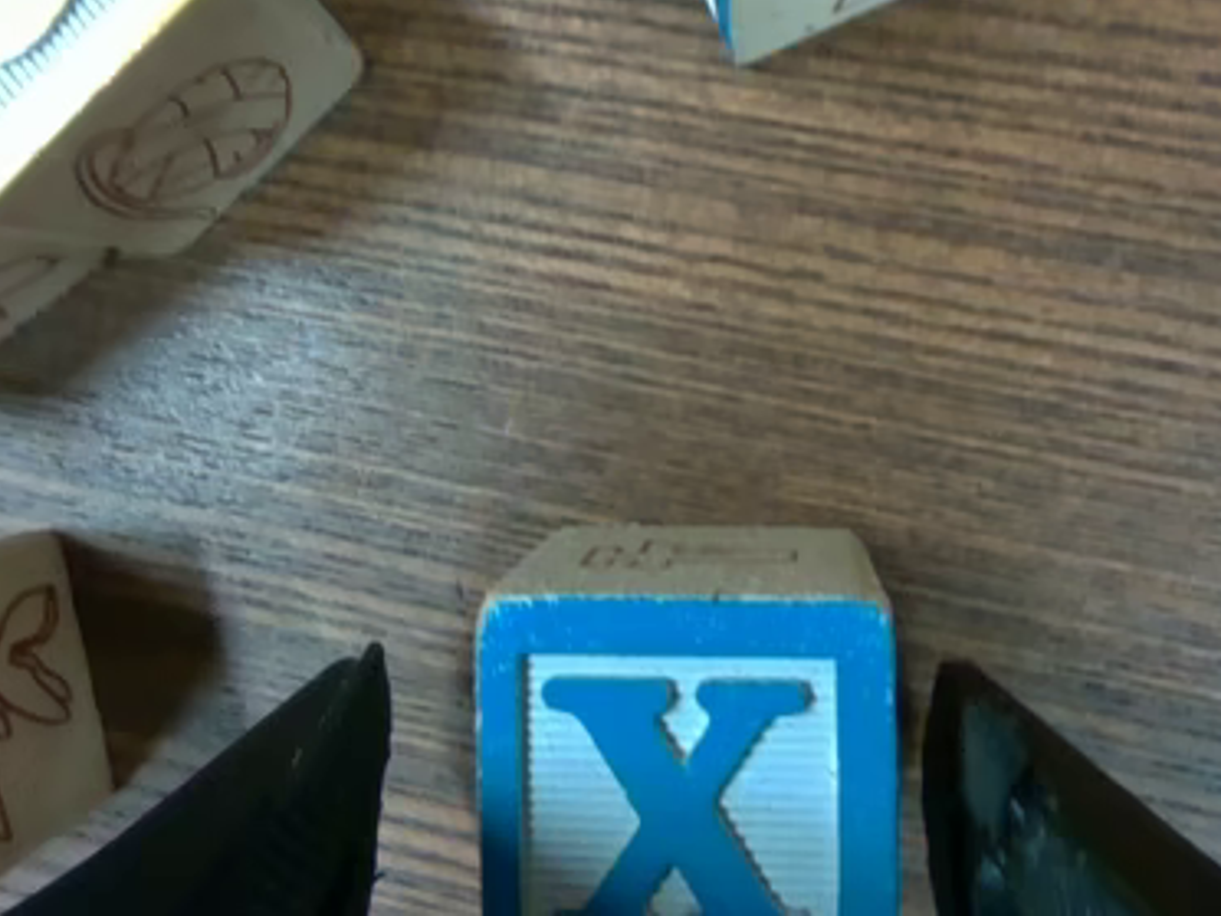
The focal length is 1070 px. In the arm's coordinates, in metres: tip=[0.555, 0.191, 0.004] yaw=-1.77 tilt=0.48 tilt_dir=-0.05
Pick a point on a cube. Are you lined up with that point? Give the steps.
Cube: pixel (684, 641)
Spot straight below the gripper: (653, 712)
Gap right in the image ≈ 0.004 m
Gap up in the image ≈ 0.012 m
Image right, in the arm's axes = (cos(yaw), sin(yaw)) = (cos(-1.77), sin(-1.77)) = (-0.198, -0.980)
Image up, in the arm's axes = (-sin(yaw), cos(yaw)) = (0.980, -0.198)
Move = gap right * image right + gap up * image up = 0.004 * (-0.198, -0.980) + 0.012 * (0.980, -0.198) = (0.011, -0.006) m
Target = tip + move = (0.555, 0.191) + (0.011, -0.006) = (0.566, 0.185) m
Length of the move = sqrt(0.011^2 + (-0.006)^2) = 0.013 m
Lined up (within 0.02 m)? 0.013 < 0.02, so yes
